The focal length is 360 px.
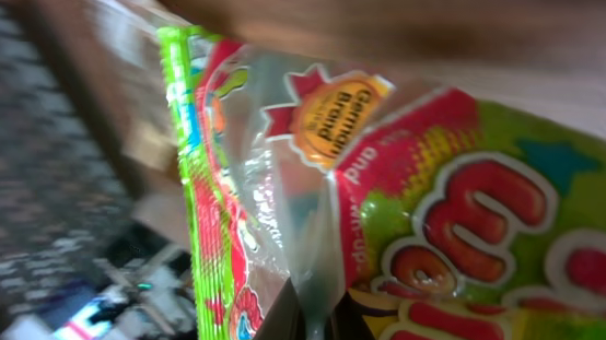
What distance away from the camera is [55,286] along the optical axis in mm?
501

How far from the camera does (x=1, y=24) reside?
1.341 feet

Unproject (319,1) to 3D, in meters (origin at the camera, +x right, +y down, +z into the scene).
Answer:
(0.009, -0.088, 0.183)

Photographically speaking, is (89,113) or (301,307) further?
(89,113)

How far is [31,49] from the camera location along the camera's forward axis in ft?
1.41

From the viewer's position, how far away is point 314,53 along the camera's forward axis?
20.6cm

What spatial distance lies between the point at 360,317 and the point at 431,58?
0.13 metres

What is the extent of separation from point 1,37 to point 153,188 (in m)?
0.29

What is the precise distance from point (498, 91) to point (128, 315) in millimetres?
3016

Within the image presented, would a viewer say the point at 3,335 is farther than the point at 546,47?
Yes

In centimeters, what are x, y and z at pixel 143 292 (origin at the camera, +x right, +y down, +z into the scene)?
(-114.6, 88.4, 258.9)

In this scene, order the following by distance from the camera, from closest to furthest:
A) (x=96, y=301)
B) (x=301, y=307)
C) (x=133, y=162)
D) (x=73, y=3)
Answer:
(x=301, y=307)
(x=73, y=3)
(x=133, y=162)
(x=96, y=301)

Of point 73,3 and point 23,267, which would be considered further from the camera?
point 23,267

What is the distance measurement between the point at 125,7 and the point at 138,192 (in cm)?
38.8

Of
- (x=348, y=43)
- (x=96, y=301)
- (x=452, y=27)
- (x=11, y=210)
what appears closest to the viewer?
(x=452, y=27)

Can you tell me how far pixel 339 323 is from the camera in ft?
0.23

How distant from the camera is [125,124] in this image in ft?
1.67

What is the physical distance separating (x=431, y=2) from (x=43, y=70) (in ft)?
1.58

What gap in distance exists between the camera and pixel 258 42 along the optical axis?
0.23 m

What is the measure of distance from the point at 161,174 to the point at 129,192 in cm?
7.6

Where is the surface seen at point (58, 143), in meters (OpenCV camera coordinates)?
(-0.321, -0.035, 0.472)

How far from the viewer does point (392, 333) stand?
80 millimetres

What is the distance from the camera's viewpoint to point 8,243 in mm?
448
